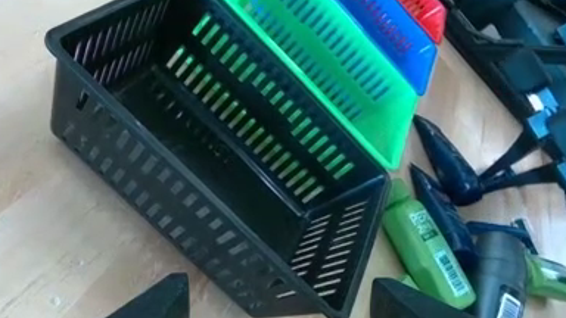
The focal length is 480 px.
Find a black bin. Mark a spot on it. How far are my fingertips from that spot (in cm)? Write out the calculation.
Where the fingertips would meet: at (282, 295), depth ≈ 11.0 cm
Black bin: at (204, 164), depth ≈ 27.1 cm
Ahead = object depth - fingertip depth = 27.1 - 11.0 = 16.1 cm
Right of the fingertips ≈ -3.0 cm
Down from the fingertips ≈ -4.6 cm
Total distance = sqrt(ahead^2 + right^2 + down^2) = sqrt(16.1^2 + (-3.0)^2 + (-4.6)^2) = 17.0 cm
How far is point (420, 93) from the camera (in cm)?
33.9
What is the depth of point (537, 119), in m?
0.419
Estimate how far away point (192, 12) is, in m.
0.257
